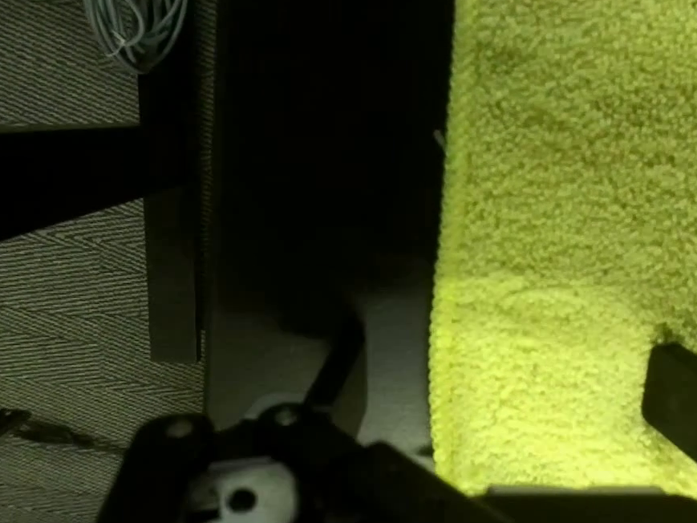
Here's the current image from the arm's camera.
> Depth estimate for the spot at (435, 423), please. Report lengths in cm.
15.2 centimetres
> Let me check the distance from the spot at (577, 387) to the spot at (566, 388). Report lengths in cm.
0.3 centimetres
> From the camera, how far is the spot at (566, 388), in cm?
14.7 centimetres
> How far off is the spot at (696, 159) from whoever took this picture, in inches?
5.2 inches
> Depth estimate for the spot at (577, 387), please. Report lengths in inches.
5.8 inches
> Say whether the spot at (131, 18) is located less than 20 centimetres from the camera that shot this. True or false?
False
